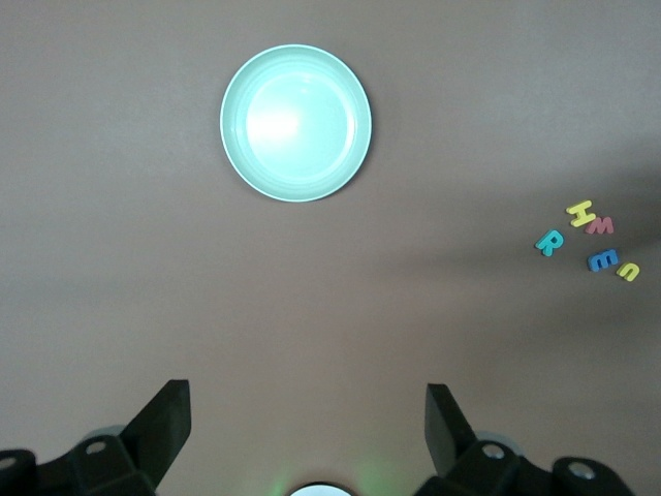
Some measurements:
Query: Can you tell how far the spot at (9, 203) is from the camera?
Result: 58.3 cm.
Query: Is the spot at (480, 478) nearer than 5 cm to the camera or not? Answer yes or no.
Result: No.
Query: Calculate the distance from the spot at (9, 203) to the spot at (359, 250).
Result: 52.0 cm.
